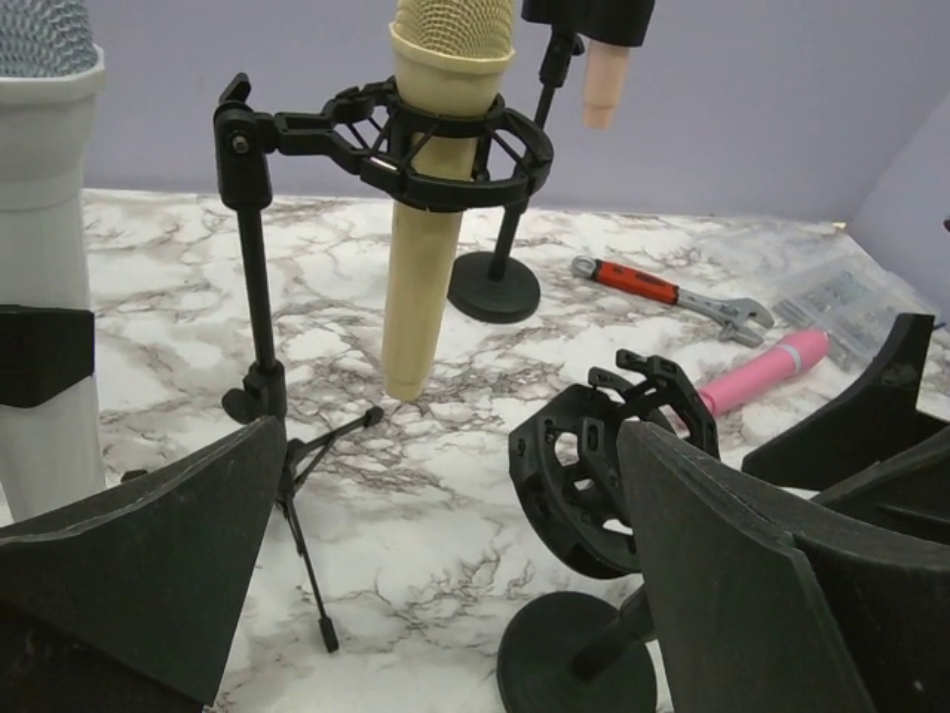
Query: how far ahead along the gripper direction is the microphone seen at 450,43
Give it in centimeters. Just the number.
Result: 14.5
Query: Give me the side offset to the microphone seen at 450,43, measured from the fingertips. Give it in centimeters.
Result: left 0.4
